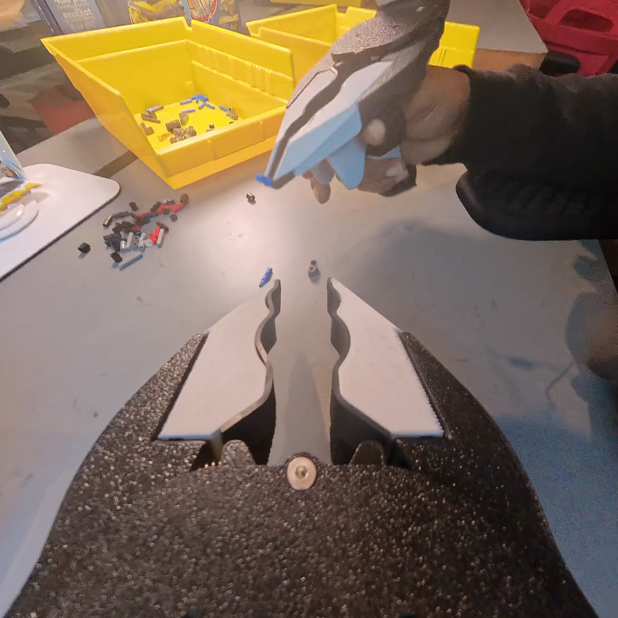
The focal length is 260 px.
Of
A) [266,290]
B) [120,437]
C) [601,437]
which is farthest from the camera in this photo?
[601,437]

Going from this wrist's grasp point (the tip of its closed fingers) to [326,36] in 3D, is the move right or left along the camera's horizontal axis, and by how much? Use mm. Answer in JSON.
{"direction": "right", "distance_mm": 35}

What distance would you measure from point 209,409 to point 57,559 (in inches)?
1.32

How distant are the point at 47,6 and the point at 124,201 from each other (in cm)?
30.9

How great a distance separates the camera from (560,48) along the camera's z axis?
2.156 ft

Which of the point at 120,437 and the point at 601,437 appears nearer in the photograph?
the point at 120,437

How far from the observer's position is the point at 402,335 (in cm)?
9.5

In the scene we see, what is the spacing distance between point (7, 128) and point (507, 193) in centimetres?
279.2

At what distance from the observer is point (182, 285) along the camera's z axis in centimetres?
24.4

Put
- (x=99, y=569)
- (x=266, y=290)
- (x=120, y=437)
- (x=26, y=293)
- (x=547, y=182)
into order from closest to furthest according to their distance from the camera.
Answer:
(x=99, y=569), (x=120, y=437), (x=266, y=290), (x=26, y=293), (x=547, y=182)

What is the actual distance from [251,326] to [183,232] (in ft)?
0.78

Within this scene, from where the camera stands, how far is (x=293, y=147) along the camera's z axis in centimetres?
16.0

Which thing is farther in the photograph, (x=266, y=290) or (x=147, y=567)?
(x=266, y=290)

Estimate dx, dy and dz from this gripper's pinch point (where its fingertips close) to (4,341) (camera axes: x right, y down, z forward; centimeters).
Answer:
(-24.9, 4.1, 5.9)

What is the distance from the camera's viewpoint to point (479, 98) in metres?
0.21

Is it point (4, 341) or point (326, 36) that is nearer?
point (4, 341)

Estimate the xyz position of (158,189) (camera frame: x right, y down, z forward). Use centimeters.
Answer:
(-19.4, -15.4, 33.3)

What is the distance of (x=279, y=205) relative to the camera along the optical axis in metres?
0.31

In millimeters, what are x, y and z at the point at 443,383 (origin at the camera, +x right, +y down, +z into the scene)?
(40, 22, 76)

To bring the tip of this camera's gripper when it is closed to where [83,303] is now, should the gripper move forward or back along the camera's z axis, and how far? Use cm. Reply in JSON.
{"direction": "forward", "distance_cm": 8.1}

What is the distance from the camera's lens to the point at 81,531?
0.05 metres

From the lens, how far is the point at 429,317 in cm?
22.2

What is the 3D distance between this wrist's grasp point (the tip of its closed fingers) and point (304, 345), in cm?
7.1

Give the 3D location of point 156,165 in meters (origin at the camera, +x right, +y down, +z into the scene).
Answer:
(-0.175, -0.165, 0.299)

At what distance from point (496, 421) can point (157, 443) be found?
20.3cm

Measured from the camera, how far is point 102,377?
19.5cm

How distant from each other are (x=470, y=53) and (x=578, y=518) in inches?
22.42
